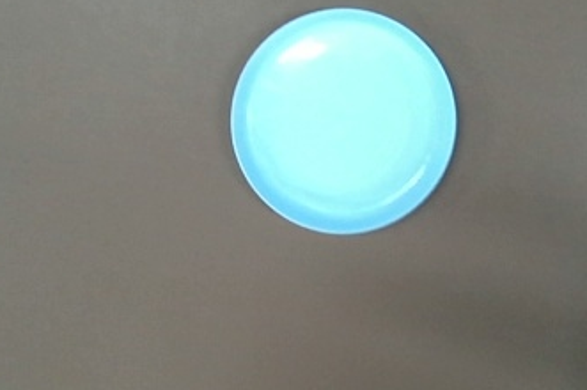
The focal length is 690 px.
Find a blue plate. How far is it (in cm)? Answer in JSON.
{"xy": [343, 121], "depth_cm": 58.7}
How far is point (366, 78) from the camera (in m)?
0.580
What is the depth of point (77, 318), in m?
0.638
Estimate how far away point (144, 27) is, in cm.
59.7
